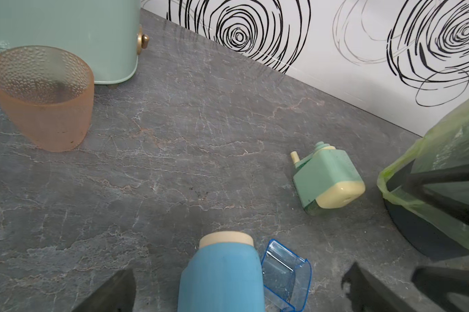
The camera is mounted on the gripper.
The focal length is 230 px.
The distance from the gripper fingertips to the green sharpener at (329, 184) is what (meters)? 0.230m
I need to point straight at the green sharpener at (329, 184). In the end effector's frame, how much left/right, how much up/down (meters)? right by 0.115m / down by 0.083m
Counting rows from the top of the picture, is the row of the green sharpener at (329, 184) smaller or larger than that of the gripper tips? smaller
